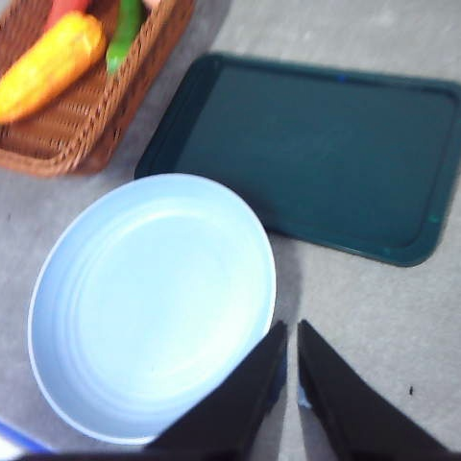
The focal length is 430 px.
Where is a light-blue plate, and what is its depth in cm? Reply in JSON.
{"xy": [149, 303], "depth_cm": 34.6}
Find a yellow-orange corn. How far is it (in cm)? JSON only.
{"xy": [48, 65], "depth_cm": 41.4}
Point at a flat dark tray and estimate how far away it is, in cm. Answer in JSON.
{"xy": [321, 155], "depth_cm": 35.9}
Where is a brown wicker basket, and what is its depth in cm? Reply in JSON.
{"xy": [33, 144], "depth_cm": 43.4}
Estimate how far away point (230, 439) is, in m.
0.068
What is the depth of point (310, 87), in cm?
38.9
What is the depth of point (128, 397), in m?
0.312
